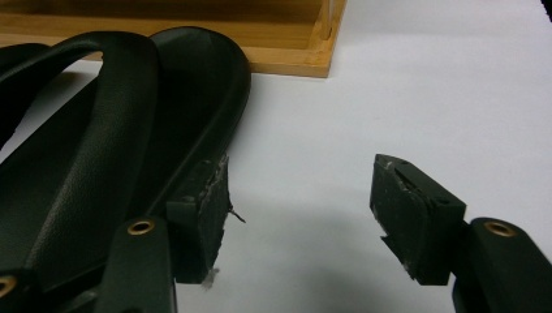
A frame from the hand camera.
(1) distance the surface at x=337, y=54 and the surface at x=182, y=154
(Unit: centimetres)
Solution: 15
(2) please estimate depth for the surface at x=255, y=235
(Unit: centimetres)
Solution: 14
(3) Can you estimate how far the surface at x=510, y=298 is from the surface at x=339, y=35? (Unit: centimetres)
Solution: 23
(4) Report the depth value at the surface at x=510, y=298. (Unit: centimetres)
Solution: 5
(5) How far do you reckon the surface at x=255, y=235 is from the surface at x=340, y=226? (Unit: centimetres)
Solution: 4
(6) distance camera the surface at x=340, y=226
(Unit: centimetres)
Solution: 14
